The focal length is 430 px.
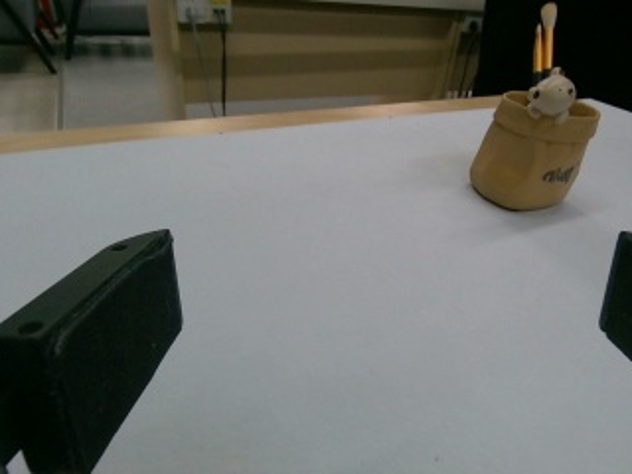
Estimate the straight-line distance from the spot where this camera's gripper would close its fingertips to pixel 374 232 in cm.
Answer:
18.4

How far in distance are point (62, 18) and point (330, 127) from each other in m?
3.947

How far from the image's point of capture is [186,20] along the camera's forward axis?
56.15 inches

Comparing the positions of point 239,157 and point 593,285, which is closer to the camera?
point 593,285

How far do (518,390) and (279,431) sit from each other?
0.357 feet

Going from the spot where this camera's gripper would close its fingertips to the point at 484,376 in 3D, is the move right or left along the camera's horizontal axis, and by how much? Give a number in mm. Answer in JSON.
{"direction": "right", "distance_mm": 62}

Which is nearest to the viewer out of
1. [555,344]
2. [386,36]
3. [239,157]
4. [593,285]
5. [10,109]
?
[555,344]

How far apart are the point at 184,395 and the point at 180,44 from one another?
4.973 ft

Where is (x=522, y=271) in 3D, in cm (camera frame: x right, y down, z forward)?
(13.2, 2.2, 26.5)

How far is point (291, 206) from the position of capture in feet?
1.032

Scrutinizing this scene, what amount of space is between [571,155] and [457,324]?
181 mm

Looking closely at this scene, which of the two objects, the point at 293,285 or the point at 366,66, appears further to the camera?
the point at 366,66

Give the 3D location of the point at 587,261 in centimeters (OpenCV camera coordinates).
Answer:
(18.6, 1.7, 27.9)

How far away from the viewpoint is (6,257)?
0.810 feet

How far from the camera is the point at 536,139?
11.74 inches

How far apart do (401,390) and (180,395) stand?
9.4 cm

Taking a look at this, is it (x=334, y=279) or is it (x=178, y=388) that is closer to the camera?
(x=178, y=388)

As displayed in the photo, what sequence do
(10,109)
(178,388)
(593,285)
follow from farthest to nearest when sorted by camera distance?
(10,109) > (593,285) > (178,388)

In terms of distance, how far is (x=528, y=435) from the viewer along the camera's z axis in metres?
0.170

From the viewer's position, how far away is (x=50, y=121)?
2194 mm

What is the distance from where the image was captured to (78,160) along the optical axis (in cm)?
35.0

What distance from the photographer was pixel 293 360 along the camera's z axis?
0.198m

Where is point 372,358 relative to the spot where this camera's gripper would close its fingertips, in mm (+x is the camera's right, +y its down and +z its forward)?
(9, 56, 91)

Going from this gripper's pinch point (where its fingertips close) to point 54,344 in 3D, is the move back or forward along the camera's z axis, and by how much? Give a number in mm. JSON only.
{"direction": "back", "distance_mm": 52}

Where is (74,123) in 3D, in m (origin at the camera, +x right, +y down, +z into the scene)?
(-1.191, -0.562, 2.191)

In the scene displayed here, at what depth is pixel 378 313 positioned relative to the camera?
227 mm

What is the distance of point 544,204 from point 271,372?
0.258 metres
